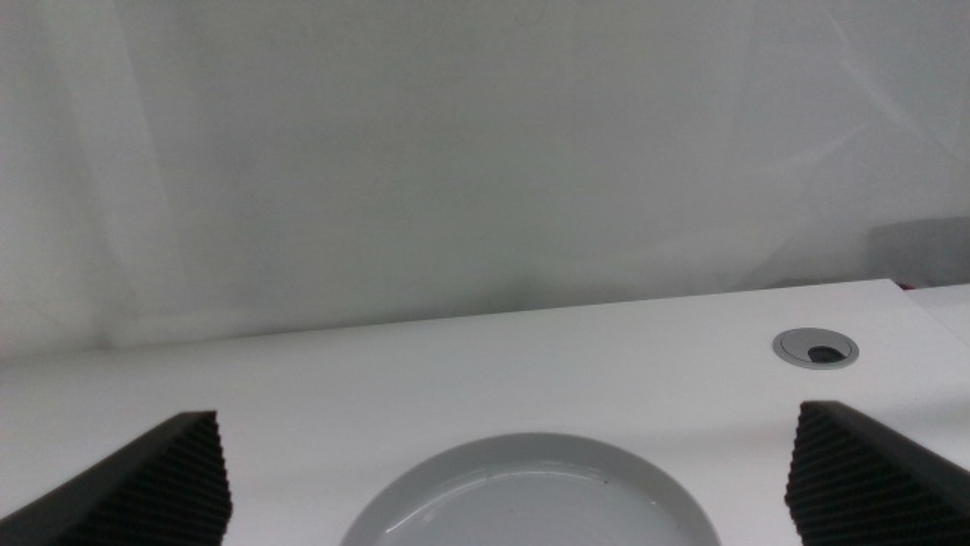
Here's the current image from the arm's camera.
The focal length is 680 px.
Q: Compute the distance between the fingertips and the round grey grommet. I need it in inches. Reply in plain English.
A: Measured at the fingertips, my distance to the round grey grommet is 17.6 inches.
